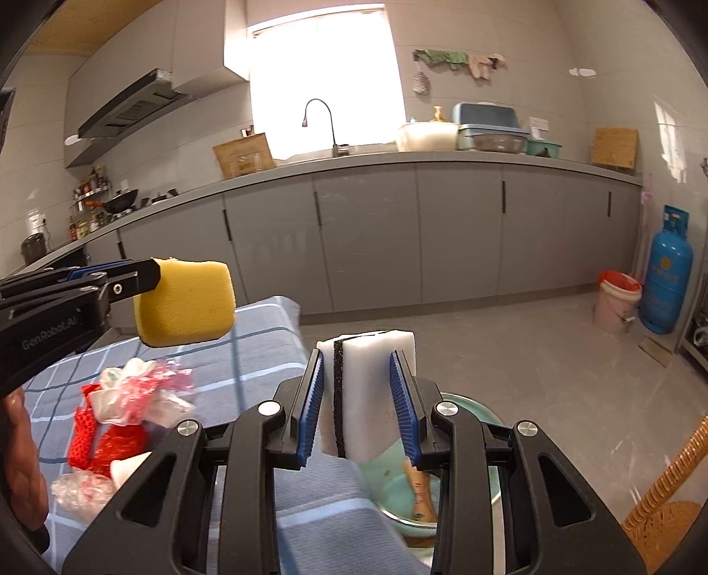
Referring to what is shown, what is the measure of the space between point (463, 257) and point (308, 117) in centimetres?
103.8

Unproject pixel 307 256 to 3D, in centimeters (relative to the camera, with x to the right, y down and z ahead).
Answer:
(-20.8, -15.2, 119.6)

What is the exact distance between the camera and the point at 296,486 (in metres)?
0.18

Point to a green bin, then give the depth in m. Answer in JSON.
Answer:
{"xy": [391, 483], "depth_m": 0.440}

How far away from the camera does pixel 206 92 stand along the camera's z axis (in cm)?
124.4

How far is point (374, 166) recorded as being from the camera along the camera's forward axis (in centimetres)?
102.3

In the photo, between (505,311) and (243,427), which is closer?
(243,427)

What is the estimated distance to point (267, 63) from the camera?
48.44 inches

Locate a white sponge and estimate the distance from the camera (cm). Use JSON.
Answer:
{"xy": [371, 389], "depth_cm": 10.9}

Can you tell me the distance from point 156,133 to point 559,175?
2.59 m

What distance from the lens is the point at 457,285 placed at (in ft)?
4.07

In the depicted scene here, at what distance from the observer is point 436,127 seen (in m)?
0.96

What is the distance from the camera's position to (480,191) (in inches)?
40.99

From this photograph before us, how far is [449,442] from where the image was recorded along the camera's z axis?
64 millimetres

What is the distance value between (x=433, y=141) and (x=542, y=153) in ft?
2.31

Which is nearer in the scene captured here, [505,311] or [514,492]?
[514,492]

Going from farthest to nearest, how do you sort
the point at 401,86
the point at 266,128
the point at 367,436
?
1. the point at 266,128
2. the point at 401,86
3. the point at 367,436

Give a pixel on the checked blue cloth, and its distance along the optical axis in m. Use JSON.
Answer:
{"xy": [265, 349], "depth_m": 0.384}

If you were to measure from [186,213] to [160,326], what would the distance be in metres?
1.26

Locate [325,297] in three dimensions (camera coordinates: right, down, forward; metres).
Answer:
(-0.140, 0.032, 1.281)
